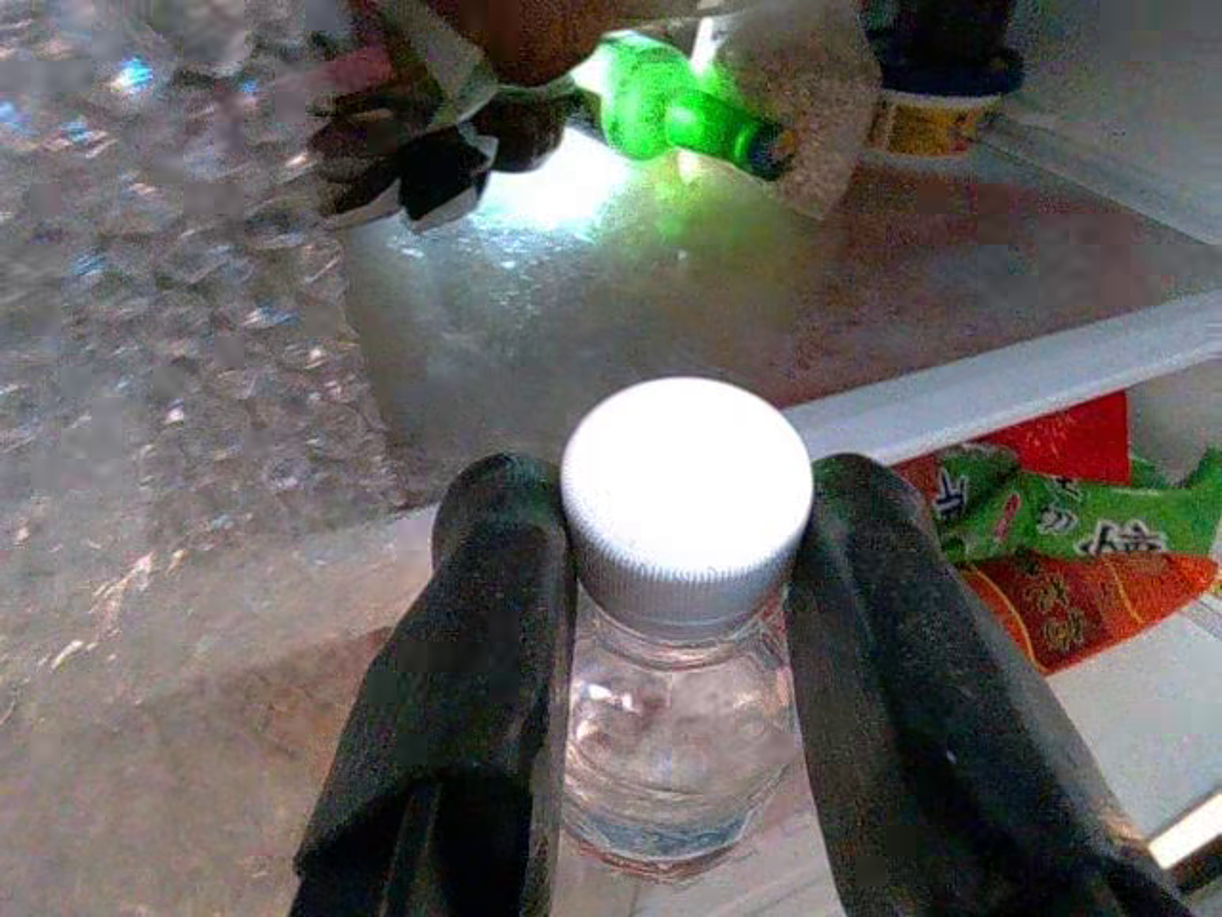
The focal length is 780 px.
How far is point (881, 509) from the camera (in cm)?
8.1
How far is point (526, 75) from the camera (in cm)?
35.5
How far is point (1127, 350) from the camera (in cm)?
30.3
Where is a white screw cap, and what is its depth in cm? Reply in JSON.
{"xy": [684, 472], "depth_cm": 8.7}
